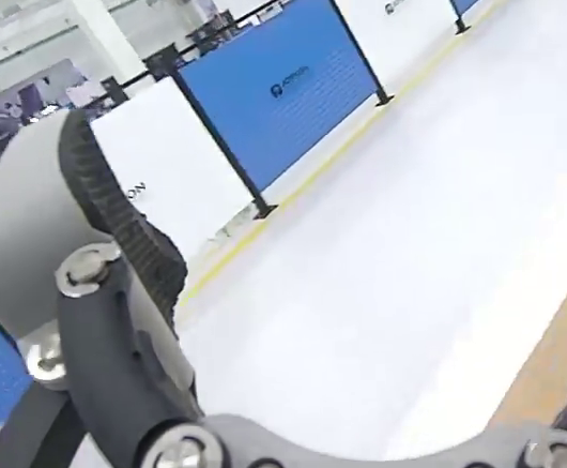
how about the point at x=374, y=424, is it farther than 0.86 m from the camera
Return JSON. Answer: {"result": true}
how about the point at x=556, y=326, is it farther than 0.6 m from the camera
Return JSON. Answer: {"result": false}
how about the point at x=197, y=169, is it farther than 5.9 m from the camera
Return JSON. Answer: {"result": false}
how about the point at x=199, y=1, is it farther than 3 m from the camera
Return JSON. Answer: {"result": true}
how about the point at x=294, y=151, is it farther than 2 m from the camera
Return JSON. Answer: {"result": true}
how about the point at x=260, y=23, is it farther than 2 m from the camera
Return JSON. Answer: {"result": true}
